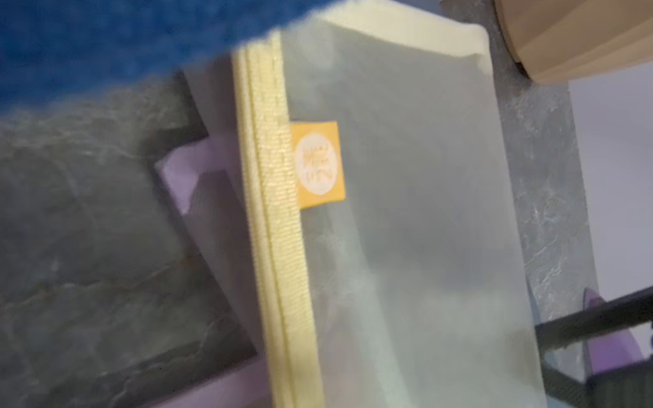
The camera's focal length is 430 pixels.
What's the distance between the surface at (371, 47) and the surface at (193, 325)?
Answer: Roughly 0.113 m.
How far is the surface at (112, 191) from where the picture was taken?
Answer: Roughly 0.103 m.
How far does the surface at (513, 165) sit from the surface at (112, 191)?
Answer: Roughly 0.259 m.
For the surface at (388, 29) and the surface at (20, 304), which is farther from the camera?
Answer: The surface at (388, 29).
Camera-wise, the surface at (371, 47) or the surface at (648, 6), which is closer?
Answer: The surface at (371, 47).
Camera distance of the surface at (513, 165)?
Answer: Roughly 0.297 m.
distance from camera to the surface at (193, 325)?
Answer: Roughly 0.113 m.
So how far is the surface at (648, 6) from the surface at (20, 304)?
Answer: Roughly 0.316 m.
